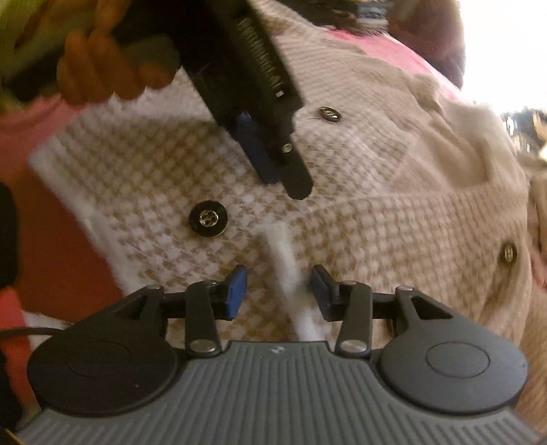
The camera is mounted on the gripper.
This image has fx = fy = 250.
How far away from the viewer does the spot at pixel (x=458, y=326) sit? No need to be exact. 6 cm
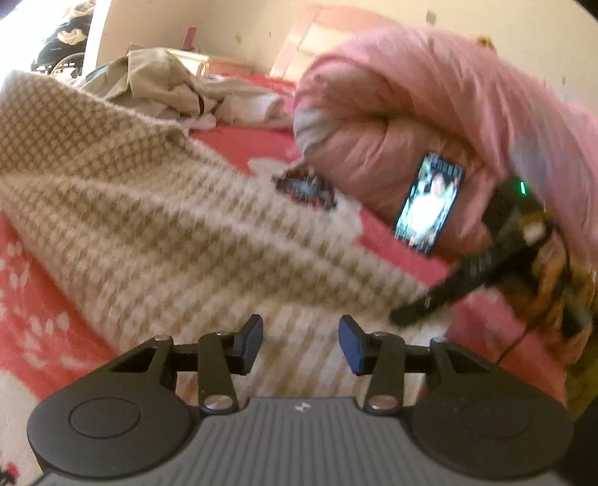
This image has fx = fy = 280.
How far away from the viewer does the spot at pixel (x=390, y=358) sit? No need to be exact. 8 cm
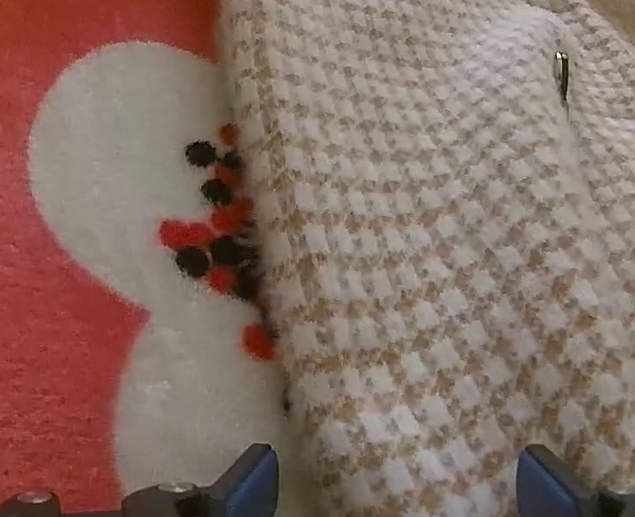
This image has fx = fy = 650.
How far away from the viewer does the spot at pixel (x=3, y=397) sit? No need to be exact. 15 cm
